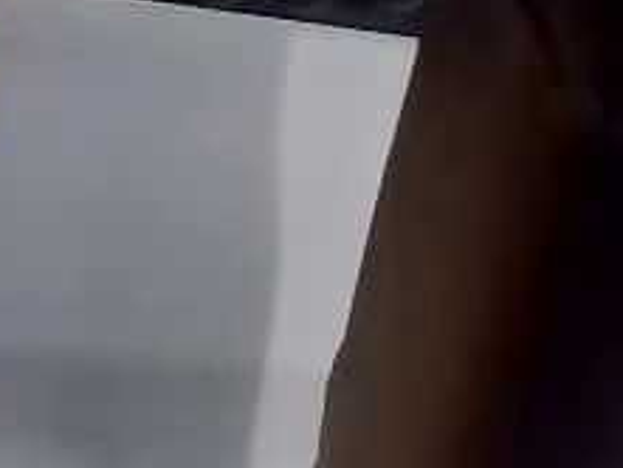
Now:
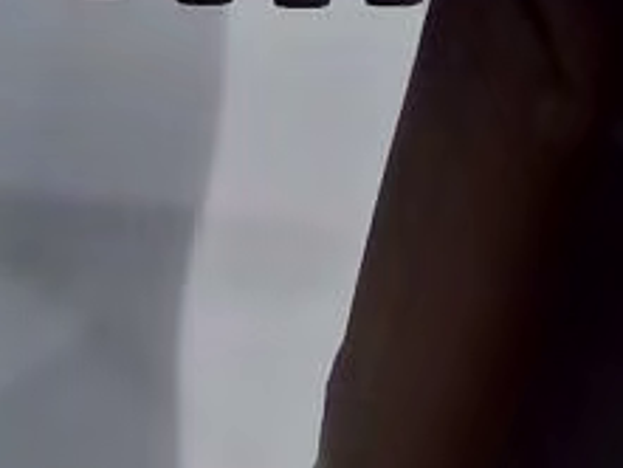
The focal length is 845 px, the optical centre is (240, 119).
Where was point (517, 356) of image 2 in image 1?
on the gripper
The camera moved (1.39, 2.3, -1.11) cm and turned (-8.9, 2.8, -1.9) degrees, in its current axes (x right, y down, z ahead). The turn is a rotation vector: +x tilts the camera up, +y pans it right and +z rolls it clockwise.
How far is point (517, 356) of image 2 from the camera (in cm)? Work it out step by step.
Match in image 1: it moves with the camera, so can't triangulate
Depth by eye ≈ 5.6 cm
